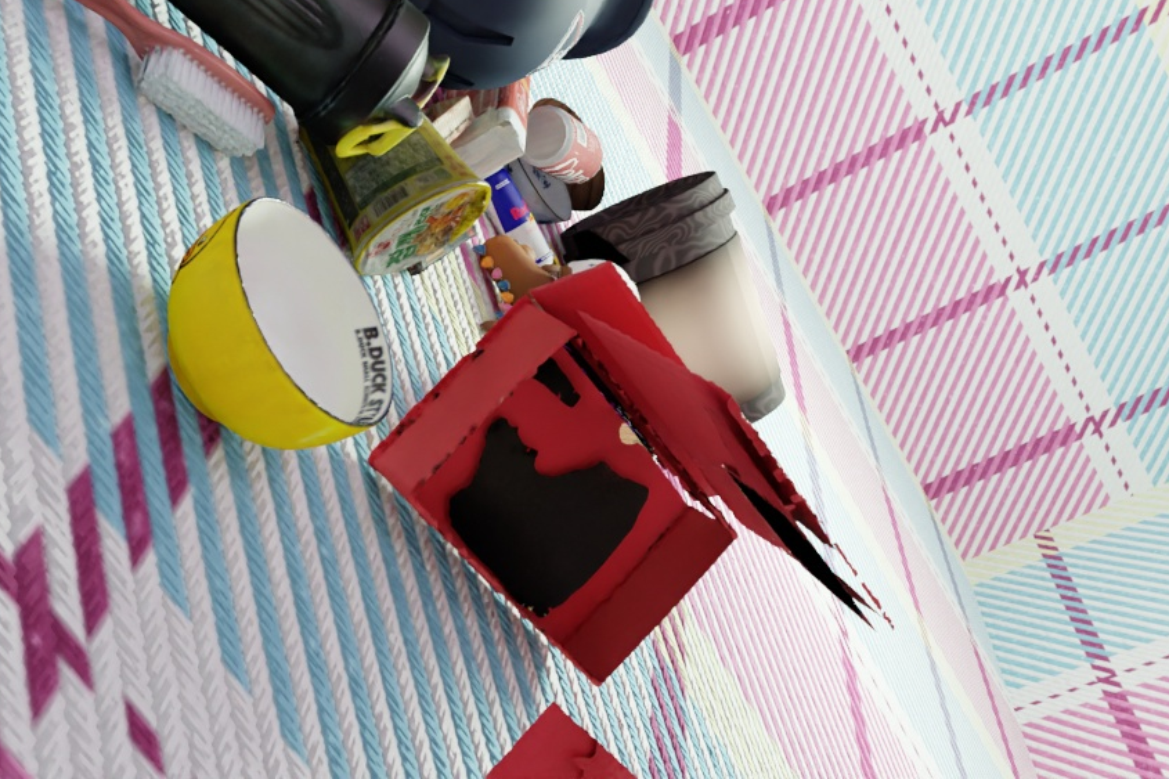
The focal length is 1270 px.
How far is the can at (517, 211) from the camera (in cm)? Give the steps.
Endpoints: (492, 174), (545, 266)
Physical size: about 9.1 cm
Apparent size = sqrt((545 - 492)^2 + (266 - 174)^2) = 106 px
Distance from the camera = focal length * physical size / apparent size = 1270 * 9.1 / 106 = 109.0 cm
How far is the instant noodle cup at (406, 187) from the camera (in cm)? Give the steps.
Endpoints: (319, 189), (489, 189)
Physical size: about 10.7 cm
Apparent size = 489 - 319 = 170 px
Distance from the camera = focal length * physical size / apparent size = 1270 * 10.7 / 170 = 79.9 cm
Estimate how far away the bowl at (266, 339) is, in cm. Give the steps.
Endpoints: (274, 197), (274, 449)
Physical size: about 11.6 cm
Apparent size = 449 - 197 = 252 px
Distance from the camera = focal length * physical size / apparent size = 1270 * 11.6 / 252 = 58.5 cm
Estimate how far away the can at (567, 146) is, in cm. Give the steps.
Endpoints: (526, 126), (602, 166)
Physical size: about 7.5 cm
Apparent size = sqrt((602 - 526)^2 + (166 - 126)^2) = 86 px
Distance from the camera = focal length * physical size / apparent size = 1270 * 7.5 / 86 = 110.8 cm
